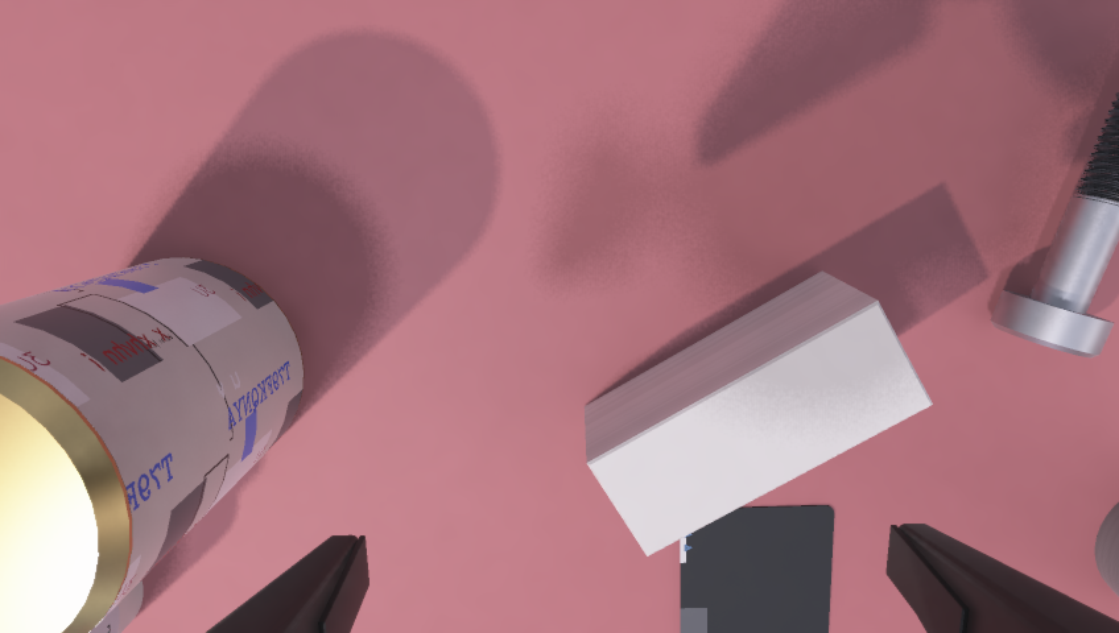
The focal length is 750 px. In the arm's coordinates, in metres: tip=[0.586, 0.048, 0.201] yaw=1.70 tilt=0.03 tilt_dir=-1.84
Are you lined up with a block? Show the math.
Block: at (750, 409)
Spot straight below the gripper: (603, 367)
Error right in the image ≈ 0.039 m
Error up in the image ≈ 0.002 m
Image right, in the arm's axes = (cos(yaw), sin(yaw)) = (cos(1.70), sin(1.70)) = (-0.129, 0.992)
Image up, in the arm's axes = (-sin(yaw), cos(yaw)) = (-0.992, -0.129)
Move = error right × image right + error up × image up = 0.039 × (-0.129, 0.992) + 0.002 × (-0.992, -0.129) = (-0.007, 0.038) m
Target = tip + move = (0.586, 0.048) + (-0.007, 0.038) = (0.579, 0.086) m
Length of the move = √((-0.007)² + 0.038²) = 0.039 m
Lined up (within 0.02 m)? 0.039 ≥ 0.02, so no
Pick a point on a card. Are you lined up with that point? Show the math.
Card: at (759, 571)
Spot straight below the gripper: (603, 367)
Error right in the image ≈ 0.056 m
Error up in the image ≈ -0.077 m
Image right, in the arm's axes = (cos(yaw), sin(yaw)) = (cos(1.70), sin(1.70)) = (-0.129, 0.992)
Image up, in the arm's axes = (-sin(yaw), cos(yaw)) = (-0.992, -0.129)
Move = error right × image right + error up × image up = 0.056 × (-0.129, 0.992) + (-0.077) × (-0.992, -0.129) = (0.069, 0.065) m
Target = tip + move = (0.586, 0.048) + (0.069, 0.065) = (0.655, 0.113) m
Length of the move = √(0.069² + 0.065²) = 0.095 m
Lined up (within 0.02 m)? 0.095 ≥ 0.02, so no
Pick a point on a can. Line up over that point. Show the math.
Can: at (128, 427)
Spot straight below the gripper: (603, 367)
Error right in the image ≈ -0.103 m
Error up in the image ≈ 0.018 m (measured parallel to the ground, though from here the point appears below the landing spot)
Image right, in the arm's axes = (cos(yaw), sin(yaw)) = (cos(1.70), sin(1.70)) = (-0.129, 0.992)
Image up, in the arm's axes = (-sin(yaw), cos(yaw)) = (-0.992, -0.129)
Move = error right × image right + error up × image up = -0.103 × (-0.129, 0.992) + 0.018 × (-0.992, -0.129) = (-0.005, -0.104) m
Target = tip + move = (0.586, 0.048) + (-0.005, -0.104) = (0.581, -0.056) m
Length of the move = √((-0.005)² + (-0.104)²) = 0.104 m
Lined up already (within 0.02 m)? 0.104 ≥ 0.02, so no
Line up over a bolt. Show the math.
Bolt: at (1073, 261)
Spot straight below the gripper: (603, 367)
Error right in the image ≈ 0.138 m
Error up in the image ≈ 0.037 m
Image right, in the arm's axes = (cos(yaw), sin(yaw)) = (cos(1.70), sin(1.70)) = (-0.129, 0.992)
Image up, in the arm's axes = (-sin(yaw), cos(yaw)) = (-0.992, -0.129)
Move = error right × image right + error up × image up = 0.138 × (-0.129, 0.992) + 0.037 × (-0.992, -0.129) = (-0.055, 0.132) m
Target = tip + move = (0.586, 0.048) + (-0.055, 0.132) = (0.531, 0.180) m
Length of the move = √((-0.055)² + 0.132²) = 0.143 m
Lined up already (within 0.02 m)? 0.143 ≥ 0.02, so no
